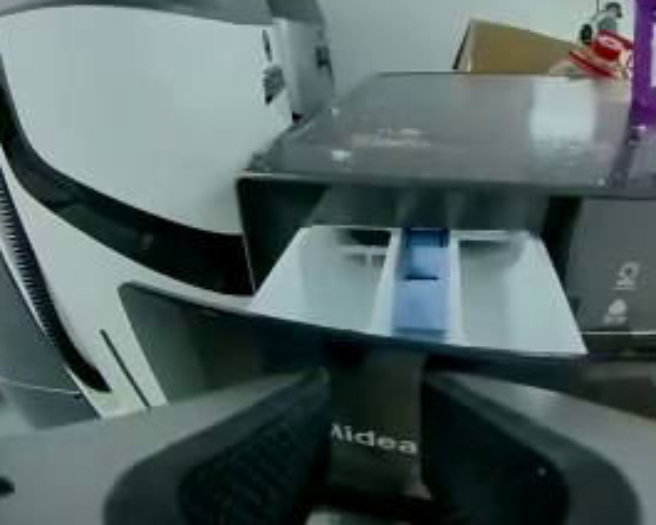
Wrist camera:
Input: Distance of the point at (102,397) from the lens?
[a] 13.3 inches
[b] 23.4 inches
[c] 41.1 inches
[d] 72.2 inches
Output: [b]
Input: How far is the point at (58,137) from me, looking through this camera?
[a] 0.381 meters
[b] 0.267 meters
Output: [a]
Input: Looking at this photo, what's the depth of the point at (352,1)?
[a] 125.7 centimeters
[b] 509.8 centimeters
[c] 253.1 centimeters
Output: [a]
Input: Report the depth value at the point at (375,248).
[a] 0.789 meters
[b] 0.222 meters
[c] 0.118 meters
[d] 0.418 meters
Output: [b]
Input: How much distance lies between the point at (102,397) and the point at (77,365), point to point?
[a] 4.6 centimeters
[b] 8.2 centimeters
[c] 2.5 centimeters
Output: [b]
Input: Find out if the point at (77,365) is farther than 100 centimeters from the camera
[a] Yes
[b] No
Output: [b]
